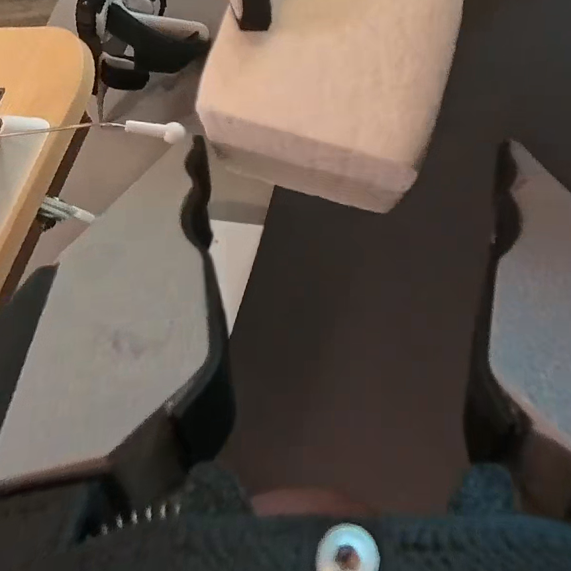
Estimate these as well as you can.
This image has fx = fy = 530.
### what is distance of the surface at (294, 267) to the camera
384 mm

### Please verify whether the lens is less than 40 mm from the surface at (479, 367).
no

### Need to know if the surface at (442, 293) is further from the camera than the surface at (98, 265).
yes

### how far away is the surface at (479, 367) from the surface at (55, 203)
276 mm

